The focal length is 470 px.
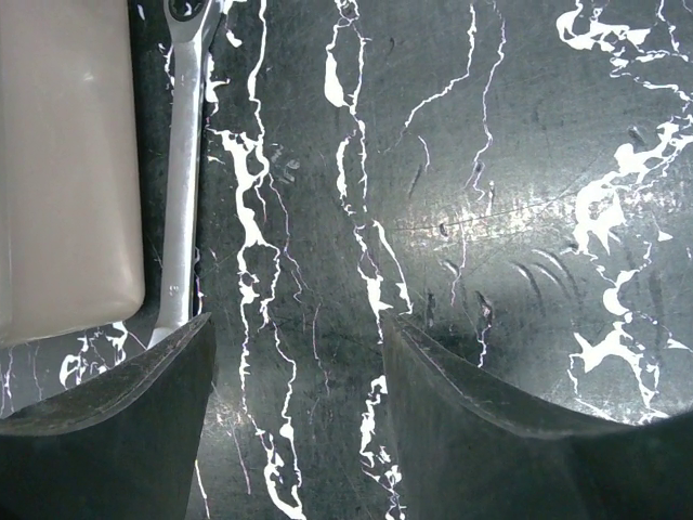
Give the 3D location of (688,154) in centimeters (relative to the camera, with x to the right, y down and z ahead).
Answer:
(12.1, -3.8, 17.8)

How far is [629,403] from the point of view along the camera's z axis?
180mm

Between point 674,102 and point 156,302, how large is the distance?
0.812ft

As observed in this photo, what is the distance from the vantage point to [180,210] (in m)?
0.241

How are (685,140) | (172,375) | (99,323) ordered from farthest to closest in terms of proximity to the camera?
(99,323) → (685,140) → (172,375)

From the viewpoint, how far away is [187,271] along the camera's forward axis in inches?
9.41

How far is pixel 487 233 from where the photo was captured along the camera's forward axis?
0.198 meters

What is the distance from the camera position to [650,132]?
182 mm

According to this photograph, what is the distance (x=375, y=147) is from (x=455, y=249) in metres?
0.058

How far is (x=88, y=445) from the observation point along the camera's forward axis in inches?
2.33

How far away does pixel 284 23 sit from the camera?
0.761 feet

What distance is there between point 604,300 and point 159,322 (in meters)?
0.209

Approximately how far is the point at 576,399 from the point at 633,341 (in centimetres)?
2.9

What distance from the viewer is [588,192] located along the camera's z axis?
0.187 meters

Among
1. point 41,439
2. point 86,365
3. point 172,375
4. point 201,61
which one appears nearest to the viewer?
point 41,439

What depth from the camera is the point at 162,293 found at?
24.5cm

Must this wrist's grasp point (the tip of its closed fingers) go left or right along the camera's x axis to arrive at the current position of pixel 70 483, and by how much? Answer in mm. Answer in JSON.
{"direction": "left", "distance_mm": 18}

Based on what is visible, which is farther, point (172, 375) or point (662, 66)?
point (662, 66)

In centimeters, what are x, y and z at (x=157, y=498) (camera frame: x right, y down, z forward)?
(-3.7, 4.7, 8.8)

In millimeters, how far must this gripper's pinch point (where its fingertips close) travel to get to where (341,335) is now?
71

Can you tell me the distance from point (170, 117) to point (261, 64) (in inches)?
2.37

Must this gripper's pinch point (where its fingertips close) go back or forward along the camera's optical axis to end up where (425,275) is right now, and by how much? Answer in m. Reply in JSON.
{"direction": "forward", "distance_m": 0.057}

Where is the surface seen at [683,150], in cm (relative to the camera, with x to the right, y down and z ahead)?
(12.0, -3.9, 17.8)

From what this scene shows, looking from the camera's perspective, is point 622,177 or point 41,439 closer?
point 41,439

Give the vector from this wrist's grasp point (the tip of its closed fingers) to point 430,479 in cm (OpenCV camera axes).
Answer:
(3.3, 2.4, -5.2)
